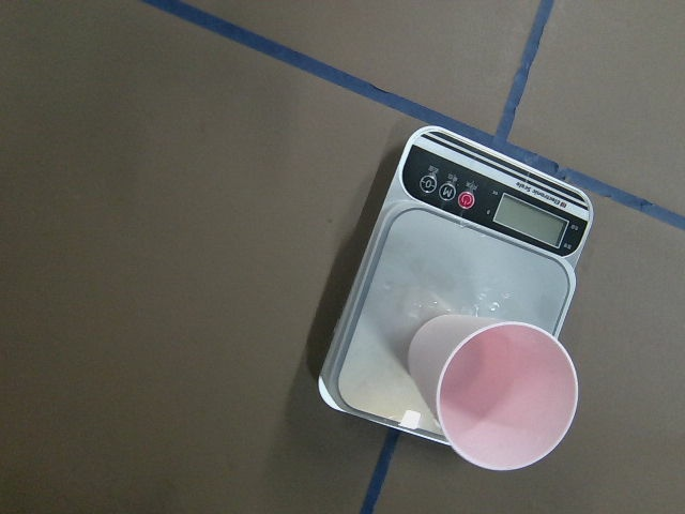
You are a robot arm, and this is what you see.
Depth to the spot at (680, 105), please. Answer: 0.385 m, roughly.
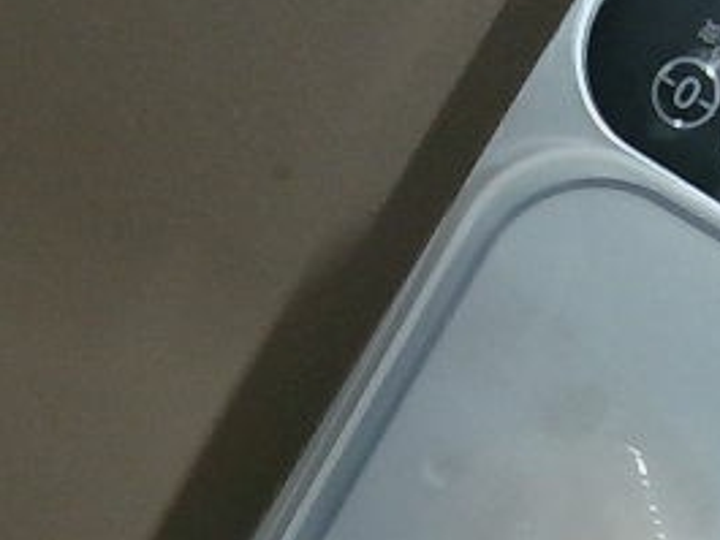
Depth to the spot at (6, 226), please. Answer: 0.229 m, roughly.
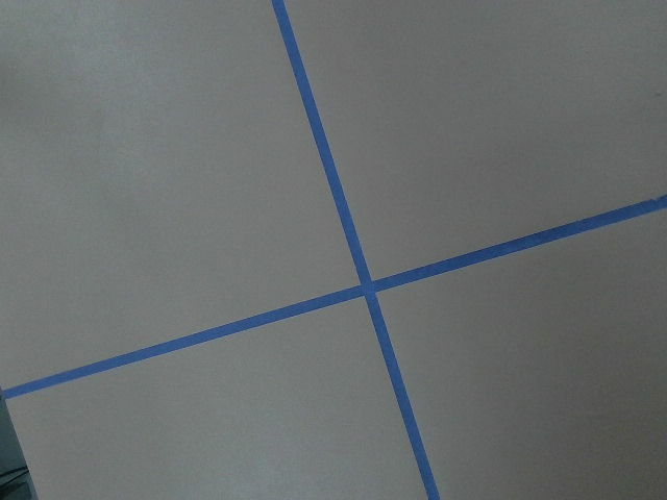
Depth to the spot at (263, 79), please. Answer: 0.421 m, roughly.
